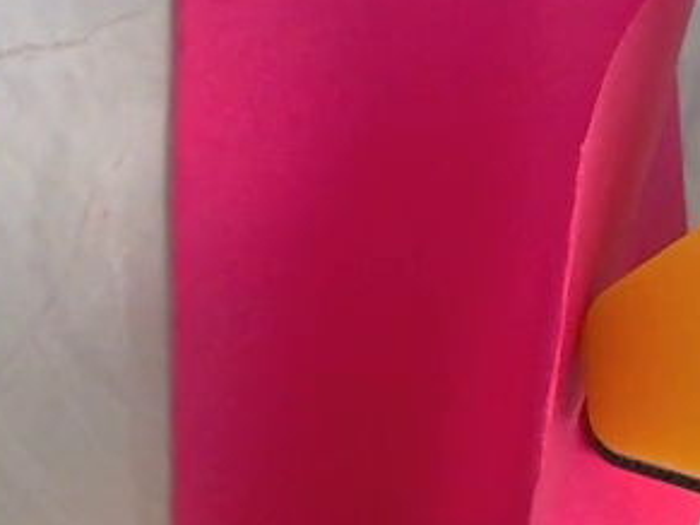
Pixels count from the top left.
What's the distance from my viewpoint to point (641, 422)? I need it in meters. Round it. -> 0.09 m.
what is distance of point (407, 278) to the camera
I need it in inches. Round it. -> 4 in or so.
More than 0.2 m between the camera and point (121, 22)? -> no
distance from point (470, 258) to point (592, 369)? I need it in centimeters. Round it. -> They're about 3 cm apart.
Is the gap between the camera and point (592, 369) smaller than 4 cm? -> no
